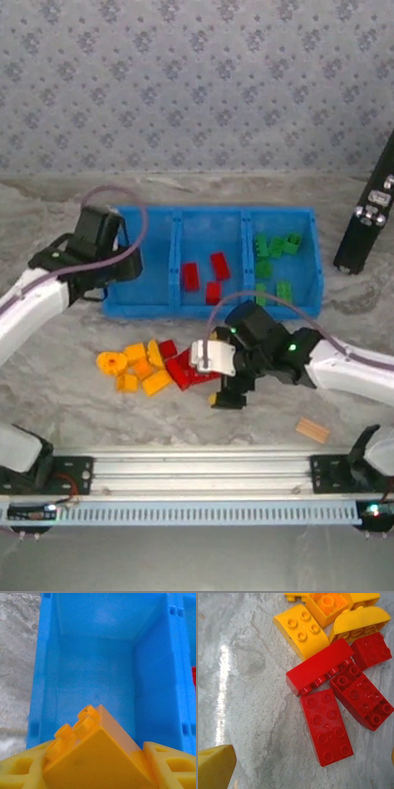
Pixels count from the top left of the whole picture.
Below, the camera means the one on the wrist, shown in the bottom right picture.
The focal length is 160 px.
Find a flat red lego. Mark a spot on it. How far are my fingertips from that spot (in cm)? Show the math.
Where the fingertips would meet: at (314, 751), depth ≈ 9.3 cm
Flat red lego: at (326, 727), depth ≈ 14.3 cm
Forward = object depth − fingertip depth = 14.3 − 9.3 = 5.0 cm
Right of the fingertips ≈ 1.1 cm
Down from the fingertips ≈ -0.3 cm
Total distance = √(forward² + right² + down²) = √(5.0² + 1.1² + (-0.3)²) = 5.1 cm
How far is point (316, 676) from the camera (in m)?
0.14
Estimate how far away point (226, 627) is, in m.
0.16
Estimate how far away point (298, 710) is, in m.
0.16
